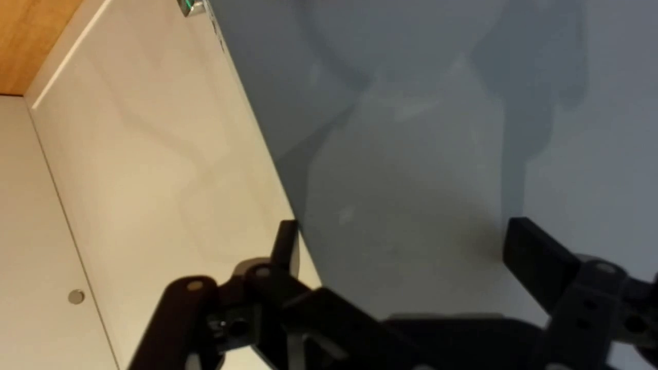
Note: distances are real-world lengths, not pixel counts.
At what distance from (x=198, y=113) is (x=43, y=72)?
1.027 metres

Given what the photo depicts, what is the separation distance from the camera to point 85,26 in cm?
136.8

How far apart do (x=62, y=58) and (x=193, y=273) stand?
104.8cm

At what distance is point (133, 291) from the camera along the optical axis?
1.429 meters

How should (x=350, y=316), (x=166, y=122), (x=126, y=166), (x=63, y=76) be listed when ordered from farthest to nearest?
(x=63, y=76)
(x=126, y=166)
(x=166, y=122)
(x=350, y=316)

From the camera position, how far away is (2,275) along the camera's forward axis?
1.445 metres

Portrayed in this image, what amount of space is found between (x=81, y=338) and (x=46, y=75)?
1.101 meters

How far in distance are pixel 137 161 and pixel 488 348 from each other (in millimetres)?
1400

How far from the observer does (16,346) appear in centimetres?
138.8

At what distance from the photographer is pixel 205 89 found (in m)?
1.054

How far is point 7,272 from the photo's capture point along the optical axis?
145.9cm

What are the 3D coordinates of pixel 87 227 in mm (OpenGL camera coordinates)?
(-1012, -169, -1564)

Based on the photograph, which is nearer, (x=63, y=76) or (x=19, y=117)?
(x=63, y=76)

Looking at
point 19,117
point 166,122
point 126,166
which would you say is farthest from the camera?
point 19,117

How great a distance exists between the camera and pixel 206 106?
3.474 ft

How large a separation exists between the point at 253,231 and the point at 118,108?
725mm

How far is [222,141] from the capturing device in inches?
41.01

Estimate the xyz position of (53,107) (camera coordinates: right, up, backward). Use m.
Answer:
(-1.176, 0.335, -1.595)

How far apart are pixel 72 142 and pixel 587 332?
6.067 feet

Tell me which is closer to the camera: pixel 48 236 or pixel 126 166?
pixel 126 166

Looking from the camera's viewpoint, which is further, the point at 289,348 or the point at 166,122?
the point at 166,122

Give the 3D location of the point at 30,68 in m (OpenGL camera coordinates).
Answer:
(-1.265, 0.498, -1.582)

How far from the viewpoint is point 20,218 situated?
155.7 centimetres
